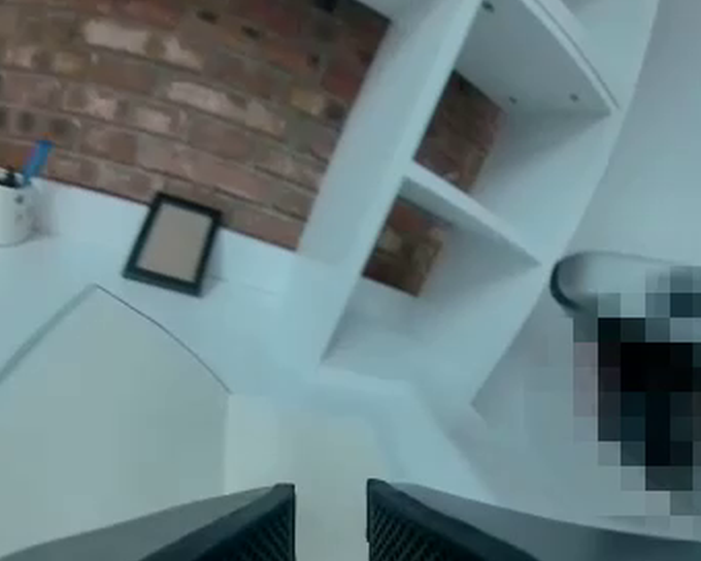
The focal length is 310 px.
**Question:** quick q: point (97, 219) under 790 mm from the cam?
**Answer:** yes

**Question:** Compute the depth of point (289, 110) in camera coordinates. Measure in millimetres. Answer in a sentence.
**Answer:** Point (289, 110) sits about 510 mm away.

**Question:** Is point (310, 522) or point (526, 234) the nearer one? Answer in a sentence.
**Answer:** Point (310, 522) is closest.

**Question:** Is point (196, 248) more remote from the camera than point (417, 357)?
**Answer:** no

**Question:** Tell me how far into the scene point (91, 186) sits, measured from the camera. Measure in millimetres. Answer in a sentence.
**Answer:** It's roughly 439 mm from the lens.

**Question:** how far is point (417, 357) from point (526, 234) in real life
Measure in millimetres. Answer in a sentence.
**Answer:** It's about 263 mm.

